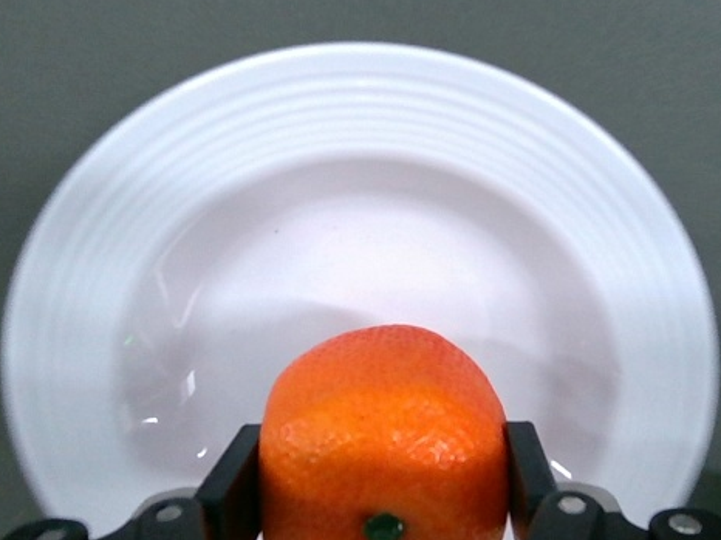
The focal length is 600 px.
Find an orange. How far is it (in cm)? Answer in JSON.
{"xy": [382, 455], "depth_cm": 12.8}
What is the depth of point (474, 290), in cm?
20.4
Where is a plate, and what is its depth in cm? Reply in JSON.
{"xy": [304, 195], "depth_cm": 18.8}
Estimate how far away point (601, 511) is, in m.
0.11
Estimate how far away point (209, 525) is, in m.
0.12
